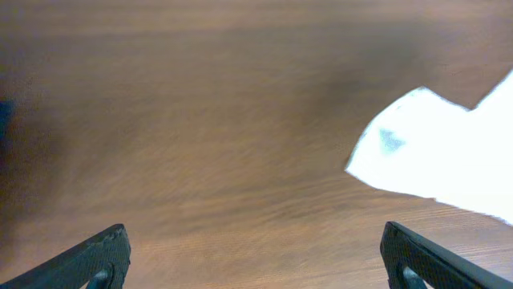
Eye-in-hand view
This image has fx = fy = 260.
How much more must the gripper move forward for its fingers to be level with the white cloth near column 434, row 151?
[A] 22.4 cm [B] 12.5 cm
[A]
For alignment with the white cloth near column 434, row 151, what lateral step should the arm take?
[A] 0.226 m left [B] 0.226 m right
[B]
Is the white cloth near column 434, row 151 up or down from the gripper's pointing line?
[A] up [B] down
[B]
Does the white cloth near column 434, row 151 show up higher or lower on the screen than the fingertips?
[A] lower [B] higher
[B]
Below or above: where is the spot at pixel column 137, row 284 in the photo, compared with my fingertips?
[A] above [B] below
[B]
